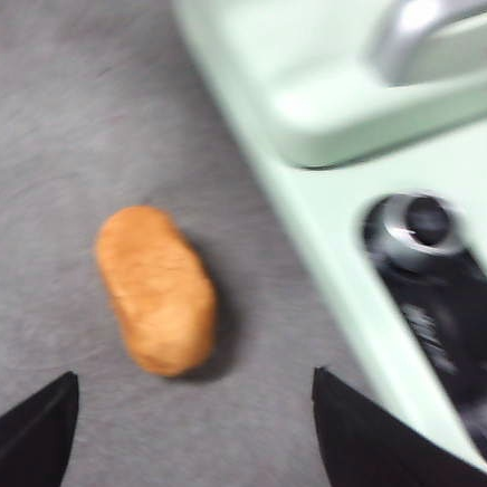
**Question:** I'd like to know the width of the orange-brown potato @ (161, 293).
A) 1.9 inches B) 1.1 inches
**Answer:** A

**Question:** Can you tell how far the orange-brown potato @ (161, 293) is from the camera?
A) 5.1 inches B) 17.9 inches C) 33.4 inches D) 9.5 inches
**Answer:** D

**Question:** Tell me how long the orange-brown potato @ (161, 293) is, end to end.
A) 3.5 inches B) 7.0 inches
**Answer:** A

